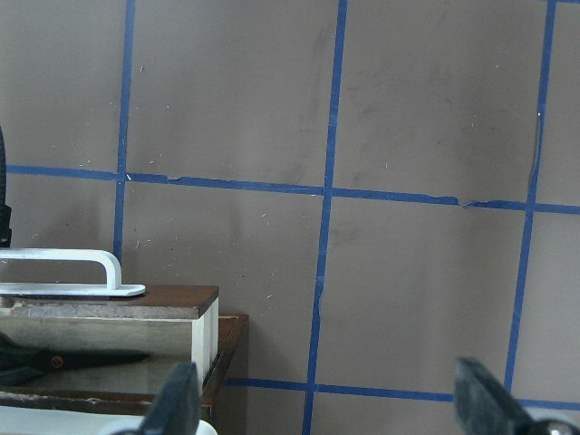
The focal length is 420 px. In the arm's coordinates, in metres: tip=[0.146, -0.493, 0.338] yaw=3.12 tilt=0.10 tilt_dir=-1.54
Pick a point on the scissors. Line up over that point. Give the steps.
Scissors: at (23, 364)
Where the gripper would land: (306, 264)
Offset right in the picture ≈ -0.263 m
Offset up in the picture ≈ -0.071 m
Picture right, in the arm's axes = (cos(yaw), sin(yaw)) = (cos(3.12), sin(3.12)) = (-1.000, 0.022)
Picture up, in the arm's axes = (-sin(yaw), cos(yaw)) = (-0.022, -1.000)
Move = offset right · picture right + offset up · picture up = -0.263 · (-1.000, 0.022) + (-0.071) · (-0.022, -1.000) = (0.265, 0.065) m
Goal = tip + move = (0.146, -0.493) + (0.265, 0.065) = (0.411, -0.428) m
Distance to move = √(0.265² + 0.065²) = 0.273 m
Lined up before the move (within 0.02 m)? 0.273 ≥ 0.02, so no
